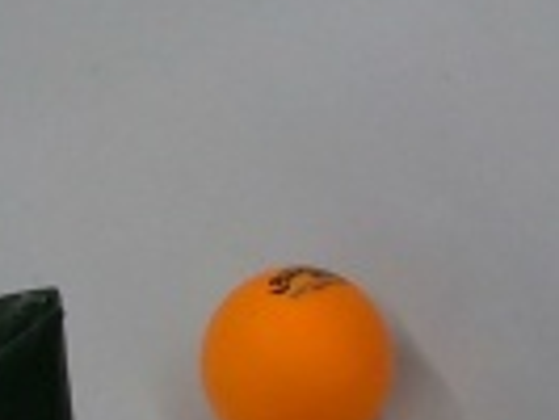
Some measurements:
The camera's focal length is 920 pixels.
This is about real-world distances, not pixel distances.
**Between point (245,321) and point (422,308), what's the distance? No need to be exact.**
0.06 metres

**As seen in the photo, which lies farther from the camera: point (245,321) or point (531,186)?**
point (531,186)

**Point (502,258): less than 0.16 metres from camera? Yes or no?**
no

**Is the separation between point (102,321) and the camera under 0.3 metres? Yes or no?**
yes

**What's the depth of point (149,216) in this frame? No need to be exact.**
0.25 metres

